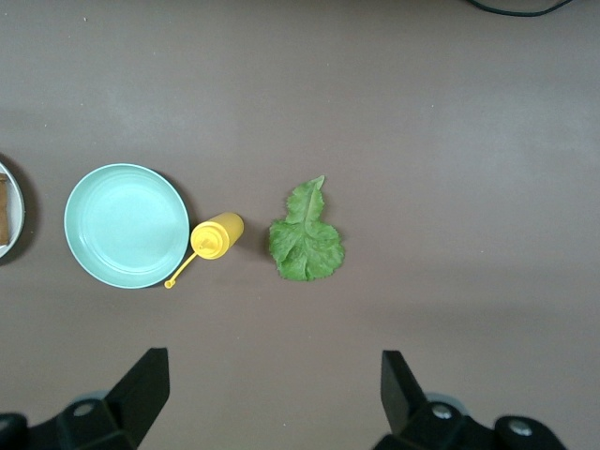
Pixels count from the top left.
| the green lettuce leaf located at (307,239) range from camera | 57.4 cm |
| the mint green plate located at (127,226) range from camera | 58.5 cm |
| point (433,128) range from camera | 55.9 cm |
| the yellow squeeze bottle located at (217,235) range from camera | 43.7 cm |
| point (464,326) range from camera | 60.4 cm |
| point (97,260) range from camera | 58.8 cm |
